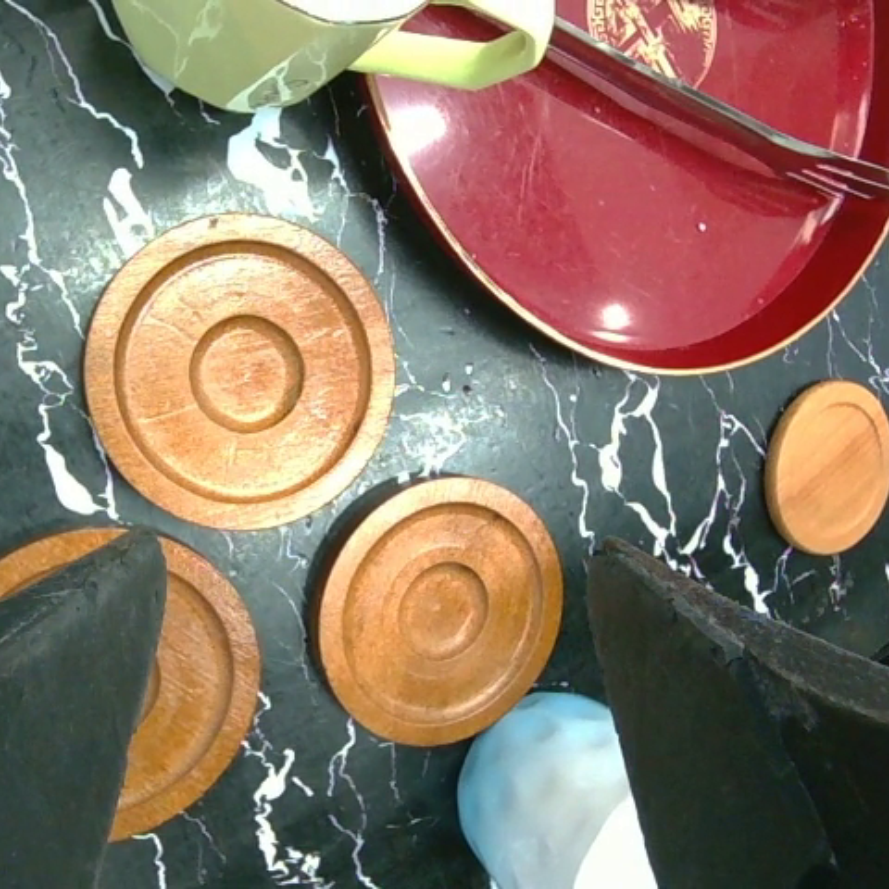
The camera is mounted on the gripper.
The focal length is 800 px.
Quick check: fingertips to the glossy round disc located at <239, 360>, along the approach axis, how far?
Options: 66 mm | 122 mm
122 mm

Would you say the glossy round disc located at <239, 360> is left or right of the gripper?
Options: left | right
left

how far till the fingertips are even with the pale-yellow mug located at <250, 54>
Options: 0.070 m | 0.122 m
0.122 m

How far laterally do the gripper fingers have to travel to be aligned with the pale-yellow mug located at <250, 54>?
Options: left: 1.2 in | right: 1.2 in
left: 1.2 in

